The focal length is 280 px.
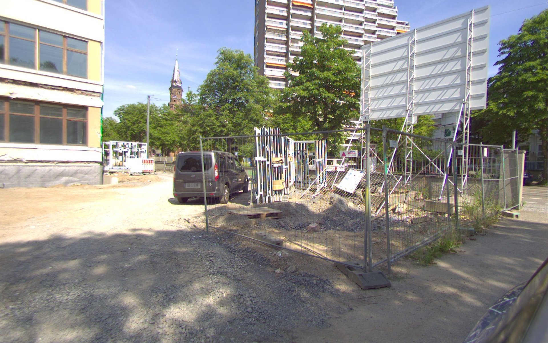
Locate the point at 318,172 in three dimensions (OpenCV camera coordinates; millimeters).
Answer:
(2421, 210, 14100)

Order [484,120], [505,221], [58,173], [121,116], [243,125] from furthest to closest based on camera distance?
1. [121,116]
2. [484,120]
3. [243,125]
4. [58,173]
5. [505,221]

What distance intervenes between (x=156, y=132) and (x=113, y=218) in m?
39.9

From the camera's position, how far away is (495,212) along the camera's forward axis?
7623 mm

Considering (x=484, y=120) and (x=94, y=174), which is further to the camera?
(x=484, y=120)

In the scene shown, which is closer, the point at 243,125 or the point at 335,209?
the point at 335,209

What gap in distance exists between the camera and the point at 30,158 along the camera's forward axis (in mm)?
16680

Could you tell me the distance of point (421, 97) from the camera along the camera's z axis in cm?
1162

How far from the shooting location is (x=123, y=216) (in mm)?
7589

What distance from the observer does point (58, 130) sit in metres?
17.7

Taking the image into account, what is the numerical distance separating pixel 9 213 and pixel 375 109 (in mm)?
13648

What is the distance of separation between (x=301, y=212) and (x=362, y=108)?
7.95m

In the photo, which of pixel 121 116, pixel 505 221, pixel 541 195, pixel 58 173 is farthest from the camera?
pixel 121 116

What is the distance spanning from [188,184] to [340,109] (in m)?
12.8

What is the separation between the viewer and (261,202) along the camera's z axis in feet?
29.4

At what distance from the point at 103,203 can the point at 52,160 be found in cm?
1129

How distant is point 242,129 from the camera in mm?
26651

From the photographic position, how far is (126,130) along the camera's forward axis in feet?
169

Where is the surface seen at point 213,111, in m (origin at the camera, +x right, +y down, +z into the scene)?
(-6.03, -5.80, 29.86)

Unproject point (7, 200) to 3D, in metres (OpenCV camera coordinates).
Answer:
(-8.60, 1.03, 9.27)

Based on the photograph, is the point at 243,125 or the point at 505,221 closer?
the point at 505,221

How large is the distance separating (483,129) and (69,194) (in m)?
33.1

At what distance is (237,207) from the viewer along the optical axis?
8469 millimetres
